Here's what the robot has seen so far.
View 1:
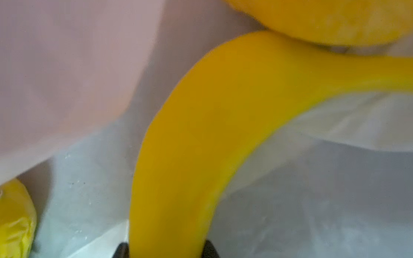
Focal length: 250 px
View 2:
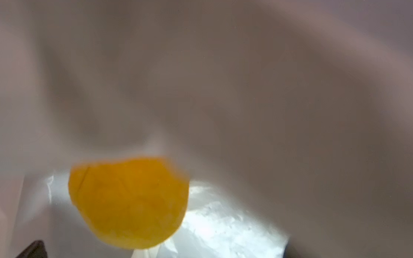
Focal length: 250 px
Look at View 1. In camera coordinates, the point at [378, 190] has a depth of 99 millimeters.
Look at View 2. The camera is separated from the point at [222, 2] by 118 millimeters.
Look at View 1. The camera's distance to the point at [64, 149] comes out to 117 millimeters.
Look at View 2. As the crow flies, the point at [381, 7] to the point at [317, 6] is 24 millimeters.
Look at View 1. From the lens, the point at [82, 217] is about 121 millimeters away.
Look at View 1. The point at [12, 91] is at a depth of 118 millimeters.
